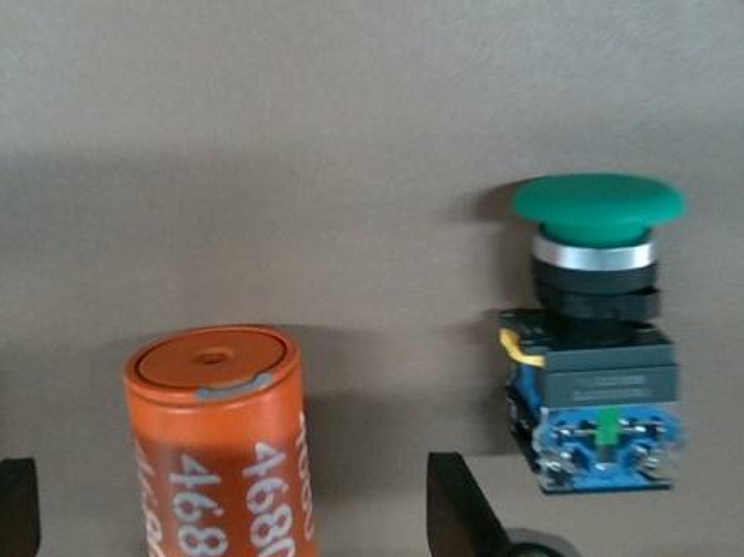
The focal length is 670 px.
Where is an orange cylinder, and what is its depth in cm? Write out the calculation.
Pixel: (223, 470)
Edges: (141, 486), (310, 471)
Size in the image = √((310 − 141)² + (486 − 471)²) = 170 px
Real size ≈ 4.2 cm
Distance from the camera = focal length × real size / size in the image = 670 × 4.2 / 170 = 16.6 cm
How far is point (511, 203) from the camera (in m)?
0.181
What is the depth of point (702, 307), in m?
0.185
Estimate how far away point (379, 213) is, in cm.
18.3
